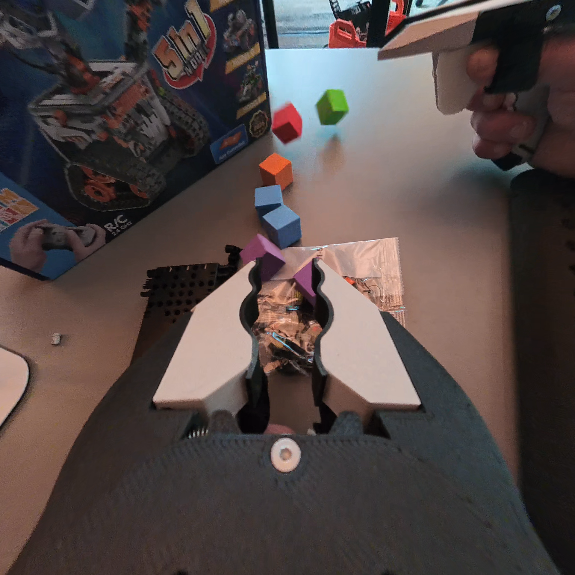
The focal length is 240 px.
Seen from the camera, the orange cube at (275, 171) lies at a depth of 25 centimetres.
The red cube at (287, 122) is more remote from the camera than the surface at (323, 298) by 16 centimetres.
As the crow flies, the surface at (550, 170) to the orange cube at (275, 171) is 24 centimetres.
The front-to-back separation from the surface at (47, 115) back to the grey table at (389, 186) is 8 centimetres.
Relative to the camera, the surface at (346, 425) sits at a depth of 6 centimetres.
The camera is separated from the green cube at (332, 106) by 27 centimetres.
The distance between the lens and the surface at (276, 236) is 22 centimetres.
